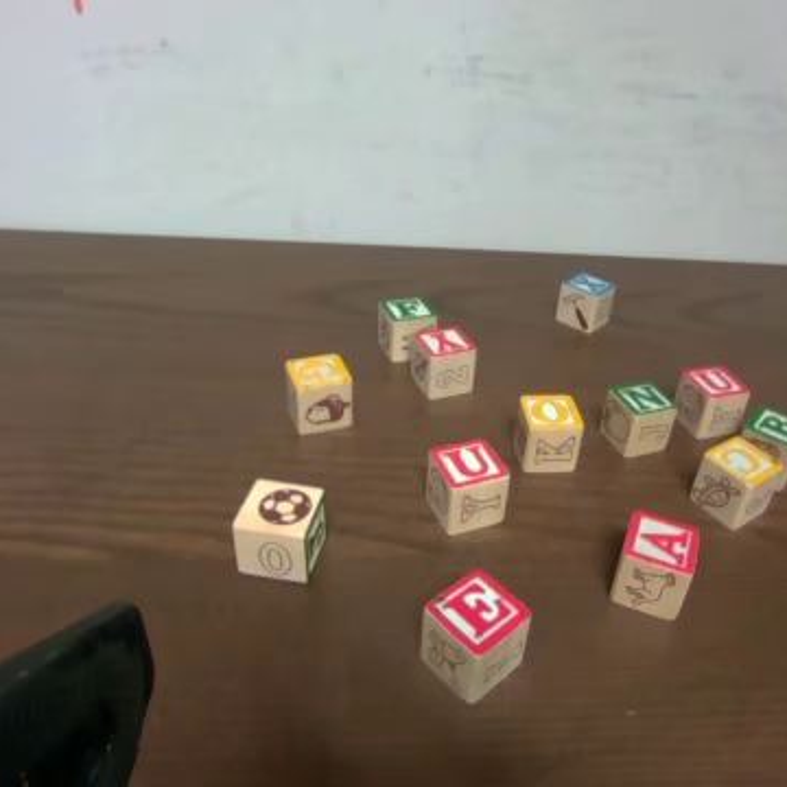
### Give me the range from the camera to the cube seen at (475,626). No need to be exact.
About 26 cm from the camera.

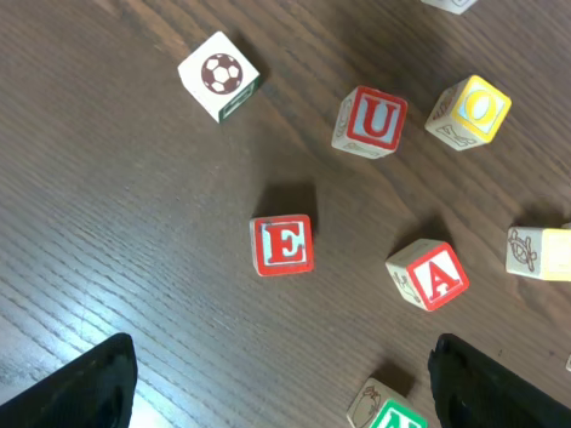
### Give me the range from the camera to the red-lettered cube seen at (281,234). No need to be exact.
About 21 cm from the camera.

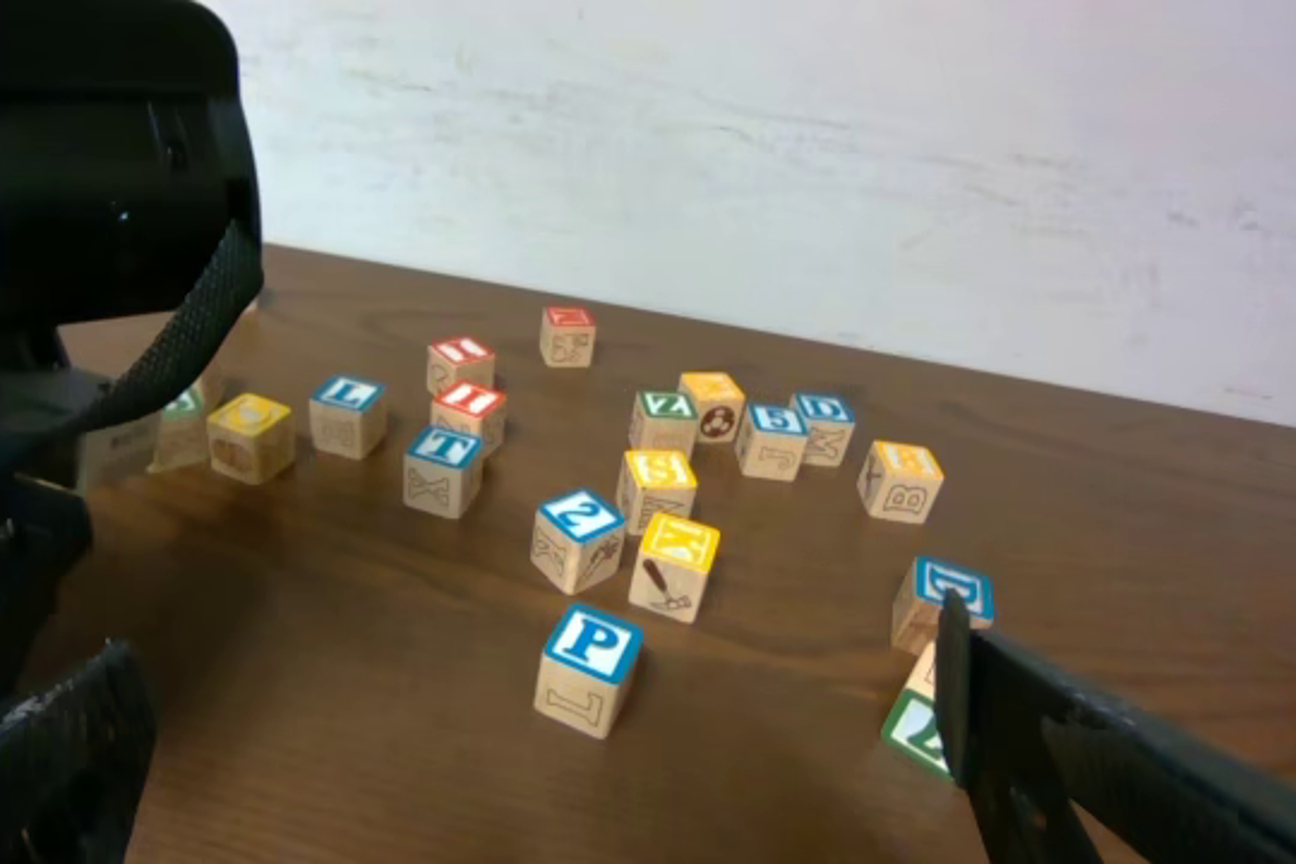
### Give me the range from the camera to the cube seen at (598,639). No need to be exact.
About 28 cm from the camera.

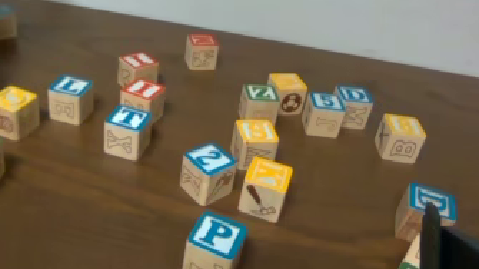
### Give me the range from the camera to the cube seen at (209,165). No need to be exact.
About 33 cm from the camera.

